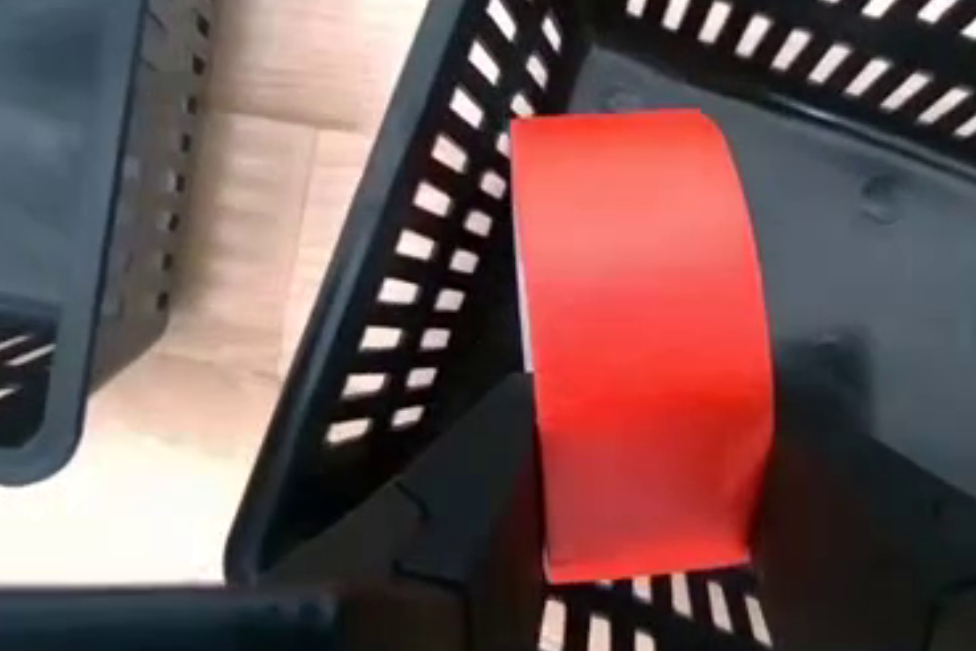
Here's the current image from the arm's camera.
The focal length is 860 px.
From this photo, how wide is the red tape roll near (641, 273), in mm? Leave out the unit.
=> 24
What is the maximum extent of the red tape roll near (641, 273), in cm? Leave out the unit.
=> 5
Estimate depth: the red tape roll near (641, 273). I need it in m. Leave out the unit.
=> 0.09
